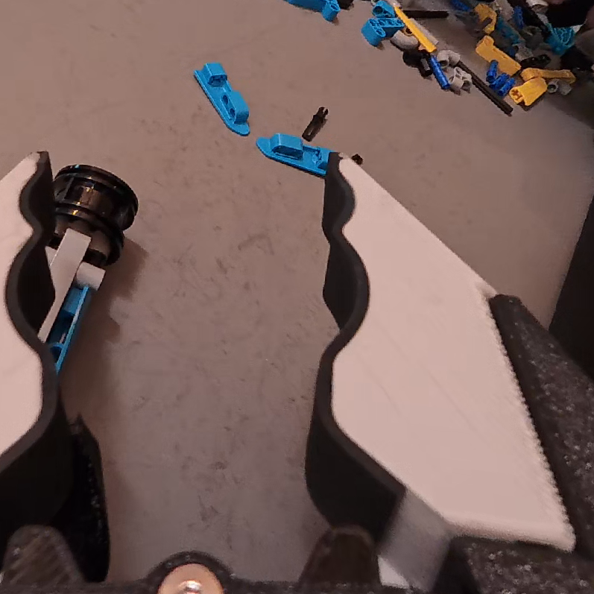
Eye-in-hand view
[request] So how far away from us is the small assembly near column 95, row 207 in this picture in m?
[reply] Maybe 0.178 m.
[request] What is the depth separation between the black pin near column 317, row 121 and the spot at pixel column 572, row 201, the farther of the two in m?
[reply] The spot at pixel column 572, row 201 is 0.093 m farther back.
[request] Report the point-to-point distance between the small assembly near column 95, row 207 and the black pin near column 317, row 121. In m, please.
[reply] Around 0.147 m.
[request] Depth estimate for the spot at pixel column 479, row 463, please. In m, please.
[reply] I'd estimate 0.075 m.
[request] please estimate depth for the spot at pixel column 144, row 469
In m, please.
[reply] Maybe 0.184 m.
[request] camera distance: the spot at pixel column 114, row 490 less than the spot at pixel column 62, row 569?
[reply] No.
[request] Let me know the depth of the spot at pixel column 178, row 71. In m, please.
[reply] Maybe 0.265 m.
[request] Range to the spot at pixel column 121, row 429 in m?
[reply] Depth: 0.185 m.
